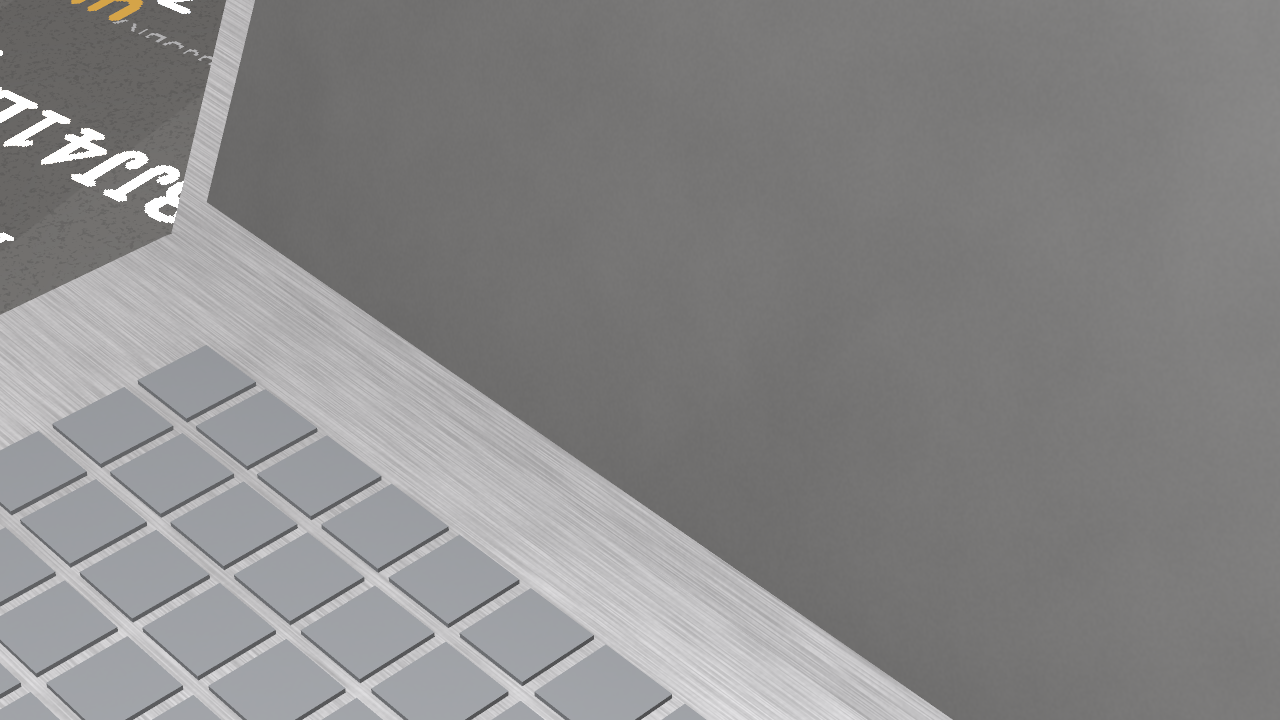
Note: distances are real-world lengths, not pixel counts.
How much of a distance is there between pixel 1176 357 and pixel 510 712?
123 mm

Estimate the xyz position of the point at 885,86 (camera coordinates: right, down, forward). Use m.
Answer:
(0.039, -0.043, 0.393)

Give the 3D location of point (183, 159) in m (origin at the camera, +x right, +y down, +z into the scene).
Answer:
(-0.102, -0.045, 0.560)

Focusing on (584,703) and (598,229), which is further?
(598,229)

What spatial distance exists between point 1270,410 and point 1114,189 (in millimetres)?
40

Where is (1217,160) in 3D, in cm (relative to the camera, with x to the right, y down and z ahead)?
(8.2, -2.8, 35.5)

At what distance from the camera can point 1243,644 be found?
1.178ft

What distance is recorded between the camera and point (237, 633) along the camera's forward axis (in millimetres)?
422

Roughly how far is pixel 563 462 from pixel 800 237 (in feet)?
0.226

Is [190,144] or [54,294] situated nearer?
[54,294]

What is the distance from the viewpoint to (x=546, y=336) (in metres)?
0.448

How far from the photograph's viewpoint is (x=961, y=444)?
0.389 m

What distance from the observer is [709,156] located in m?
0.419

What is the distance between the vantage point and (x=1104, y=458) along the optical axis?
1.220 feet

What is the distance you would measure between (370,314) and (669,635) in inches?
3.83

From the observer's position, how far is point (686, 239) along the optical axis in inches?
16.68

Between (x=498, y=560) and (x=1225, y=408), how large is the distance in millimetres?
137

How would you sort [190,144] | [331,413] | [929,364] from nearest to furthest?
[929,364]
[331,413]
[190,144]

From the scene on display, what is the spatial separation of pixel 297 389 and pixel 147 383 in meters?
0.029

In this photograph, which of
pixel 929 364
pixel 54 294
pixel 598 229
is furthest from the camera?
pixel 54 294

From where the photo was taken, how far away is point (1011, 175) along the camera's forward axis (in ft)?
1.243

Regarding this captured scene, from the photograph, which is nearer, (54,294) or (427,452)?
(427,452)

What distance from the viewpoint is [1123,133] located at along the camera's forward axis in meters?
0.365
